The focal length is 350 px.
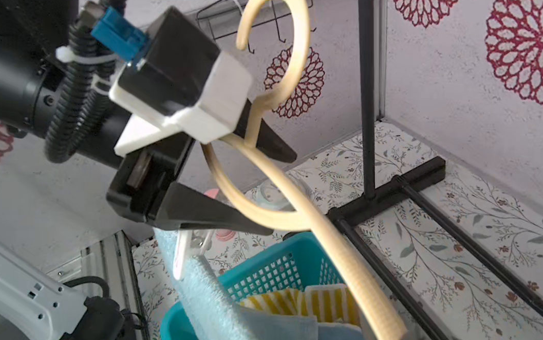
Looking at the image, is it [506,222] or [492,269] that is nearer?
[492,269]

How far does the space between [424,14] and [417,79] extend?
0.142 metres

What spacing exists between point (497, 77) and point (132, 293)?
79.7cm

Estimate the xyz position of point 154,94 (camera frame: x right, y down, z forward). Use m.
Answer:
(-0.046, -0.028, 0.141)

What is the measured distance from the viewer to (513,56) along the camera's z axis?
59.1 cm

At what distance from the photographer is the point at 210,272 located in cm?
26.2

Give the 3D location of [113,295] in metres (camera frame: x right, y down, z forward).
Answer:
(-0.302, 0.227, 0.688)

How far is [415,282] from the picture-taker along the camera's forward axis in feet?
1.871

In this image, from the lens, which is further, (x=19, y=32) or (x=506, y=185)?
(x=506, y=185)

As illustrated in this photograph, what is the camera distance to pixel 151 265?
728 millimetres

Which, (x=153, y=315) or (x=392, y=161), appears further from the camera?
(x=392, y=161)

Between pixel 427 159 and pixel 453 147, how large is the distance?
0.074 metres

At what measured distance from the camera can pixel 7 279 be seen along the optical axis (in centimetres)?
40.5

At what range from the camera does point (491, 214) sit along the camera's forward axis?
0.636m

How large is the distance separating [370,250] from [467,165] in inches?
14.43

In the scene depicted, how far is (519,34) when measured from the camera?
568mm

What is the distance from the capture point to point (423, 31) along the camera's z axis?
74.9 cm

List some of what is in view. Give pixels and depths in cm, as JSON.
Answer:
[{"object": "white clothespin", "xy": [191, 243], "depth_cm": 25.8}]
